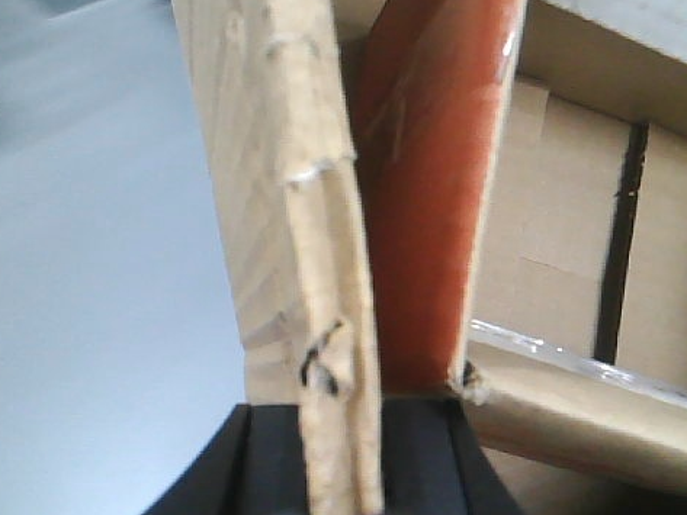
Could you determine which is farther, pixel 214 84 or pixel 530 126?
pixel 530 126

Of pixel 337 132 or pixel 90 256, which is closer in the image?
pixel 337 132

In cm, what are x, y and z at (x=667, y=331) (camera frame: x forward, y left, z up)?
(32.7, -14.6, -3.3)

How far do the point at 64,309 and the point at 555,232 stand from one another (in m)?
0.90

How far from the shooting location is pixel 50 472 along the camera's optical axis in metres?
1.03

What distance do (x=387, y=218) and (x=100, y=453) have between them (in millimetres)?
1018

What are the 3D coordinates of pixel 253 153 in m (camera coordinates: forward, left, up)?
(0.112, 0.014, 0.016)

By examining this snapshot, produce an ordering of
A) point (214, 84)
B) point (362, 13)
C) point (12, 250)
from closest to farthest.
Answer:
1. point (214, 84)
2. point (362, 13)
3. point (12, 250)

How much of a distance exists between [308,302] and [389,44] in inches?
6.19

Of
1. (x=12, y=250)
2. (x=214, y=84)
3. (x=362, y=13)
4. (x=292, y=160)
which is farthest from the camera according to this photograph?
(x=12, y=250)

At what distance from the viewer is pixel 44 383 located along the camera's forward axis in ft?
3.46

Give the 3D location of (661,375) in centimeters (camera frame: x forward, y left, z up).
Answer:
(31.9, -13.9, -5.1)

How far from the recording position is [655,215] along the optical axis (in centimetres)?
34.3

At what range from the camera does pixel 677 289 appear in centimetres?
33.5

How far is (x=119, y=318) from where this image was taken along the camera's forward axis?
1086 millimetres

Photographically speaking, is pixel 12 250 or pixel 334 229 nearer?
pixel 334 229

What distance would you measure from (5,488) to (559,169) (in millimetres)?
972

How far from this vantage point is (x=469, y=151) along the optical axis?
121 mm

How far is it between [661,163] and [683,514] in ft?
0.53

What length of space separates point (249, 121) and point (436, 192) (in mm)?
36

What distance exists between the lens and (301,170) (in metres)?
0.09

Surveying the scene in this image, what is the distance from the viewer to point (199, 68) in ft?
0.58

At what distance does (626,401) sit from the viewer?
0.485 ft
